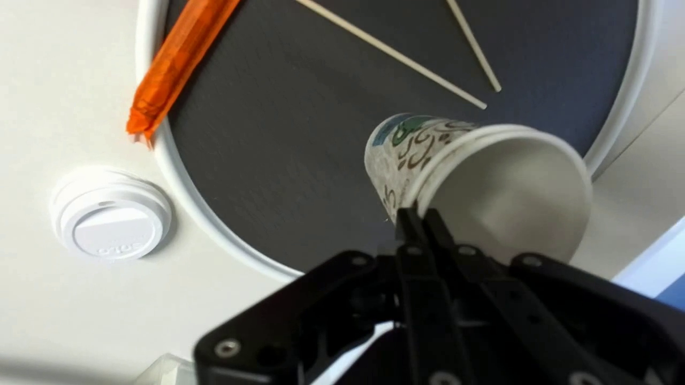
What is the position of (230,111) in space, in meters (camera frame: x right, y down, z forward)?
(-0.092, -0.067, 0.317)

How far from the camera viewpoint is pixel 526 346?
0.259ft

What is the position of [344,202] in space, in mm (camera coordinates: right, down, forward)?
(-1, 8, 390)

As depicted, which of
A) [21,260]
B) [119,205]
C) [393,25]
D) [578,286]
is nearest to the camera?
[578,286]

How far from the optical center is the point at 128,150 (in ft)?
1.098

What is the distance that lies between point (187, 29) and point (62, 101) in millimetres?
124

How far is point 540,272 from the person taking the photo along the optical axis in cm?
11.5

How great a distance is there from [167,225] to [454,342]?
34.7 cm

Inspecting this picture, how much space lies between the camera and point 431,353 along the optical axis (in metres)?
0.075

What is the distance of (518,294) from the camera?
0.319 ft

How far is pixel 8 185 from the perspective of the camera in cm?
32.8

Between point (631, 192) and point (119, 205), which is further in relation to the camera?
point (631, 192)

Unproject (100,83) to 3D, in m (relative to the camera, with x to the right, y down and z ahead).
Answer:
(-0.189, -0.085, 0.302)

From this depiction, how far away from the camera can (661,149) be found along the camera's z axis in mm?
435

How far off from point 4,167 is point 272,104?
8.82 inches

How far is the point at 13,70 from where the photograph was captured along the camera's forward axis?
28.5 centimetres

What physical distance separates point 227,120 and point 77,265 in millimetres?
220

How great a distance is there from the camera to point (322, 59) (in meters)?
0.311

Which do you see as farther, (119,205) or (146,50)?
(119,205)

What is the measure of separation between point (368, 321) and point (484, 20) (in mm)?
291

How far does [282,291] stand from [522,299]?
0.061 meters

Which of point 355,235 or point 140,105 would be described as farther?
point 355,235

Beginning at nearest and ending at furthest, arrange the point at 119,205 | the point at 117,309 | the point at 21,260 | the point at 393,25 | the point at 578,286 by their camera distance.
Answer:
the point at 578,286 → the point at 393,25 → the point at 119,205 → the point at 21,260 → the point at 117,309
